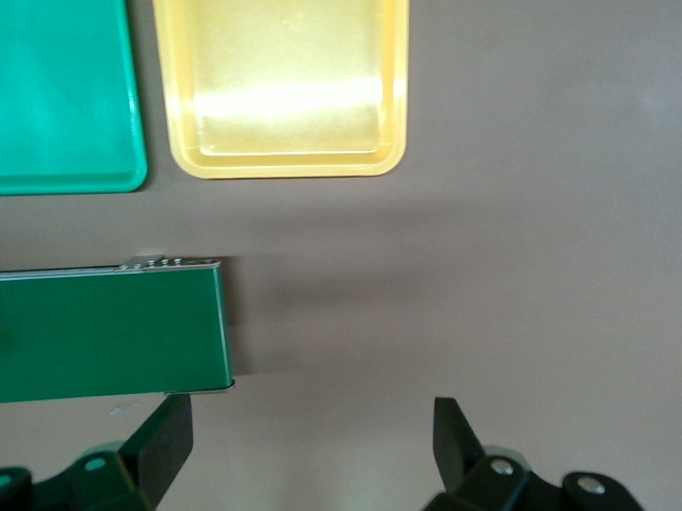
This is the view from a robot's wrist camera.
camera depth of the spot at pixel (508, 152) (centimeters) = 50.7
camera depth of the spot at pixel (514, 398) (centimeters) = 59.5
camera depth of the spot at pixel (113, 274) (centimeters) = 45.0
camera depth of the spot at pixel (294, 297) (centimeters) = 53.8
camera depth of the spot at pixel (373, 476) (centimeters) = 61.5
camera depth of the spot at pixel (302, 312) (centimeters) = 54.4
